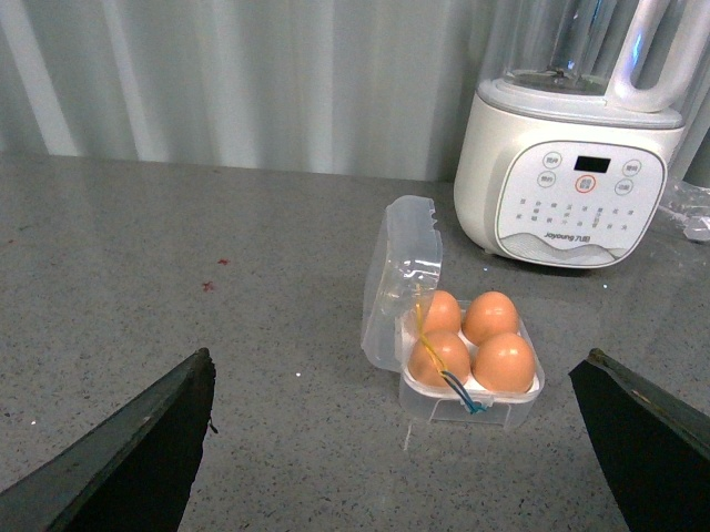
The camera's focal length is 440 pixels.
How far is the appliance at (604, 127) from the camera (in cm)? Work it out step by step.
Real size ≈ 19.7 cm
Edges: (474, 95), (676, 145)
Apparent size = sqrt((676 - 474)^2 + (145 - 95)^2) = 208 px
Depth = focal length * real size / apparent size = 440 * 19.7 / 208 = 41.7 cm
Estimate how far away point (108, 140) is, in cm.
71.8
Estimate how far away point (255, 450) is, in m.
0.285
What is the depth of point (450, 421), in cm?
31.3
